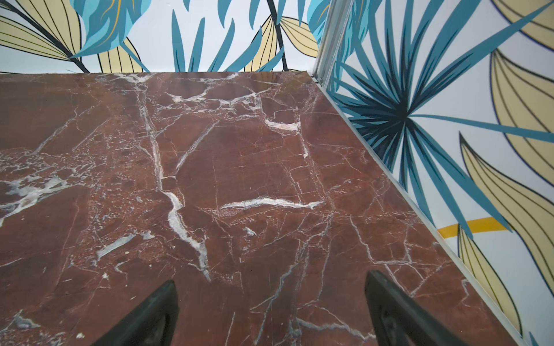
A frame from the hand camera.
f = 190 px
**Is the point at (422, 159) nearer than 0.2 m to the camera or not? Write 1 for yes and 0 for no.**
0

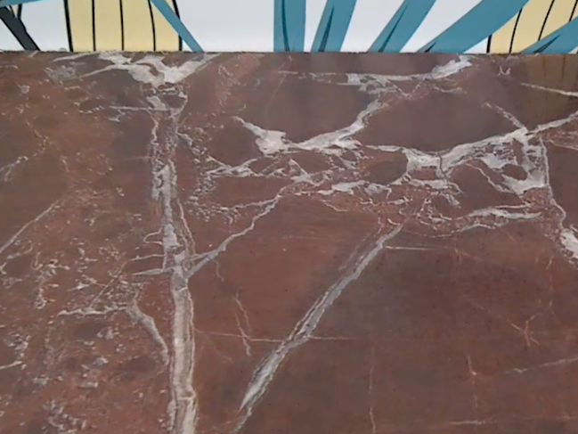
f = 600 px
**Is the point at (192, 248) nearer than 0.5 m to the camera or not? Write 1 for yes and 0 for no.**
1

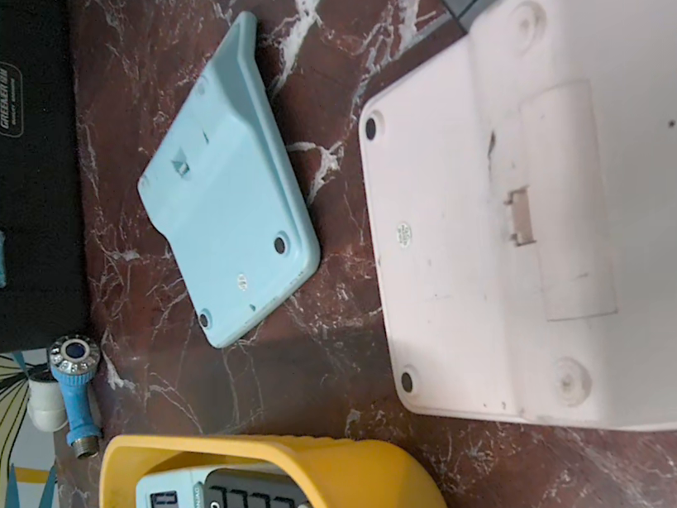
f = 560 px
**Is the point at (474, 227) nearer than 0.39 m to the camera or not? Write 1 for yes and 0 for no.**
1

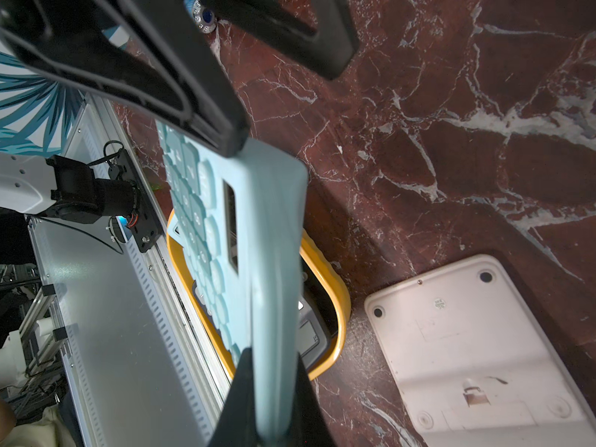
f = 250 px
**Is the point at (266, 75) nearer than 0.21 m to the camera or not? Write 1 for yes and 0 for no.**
0

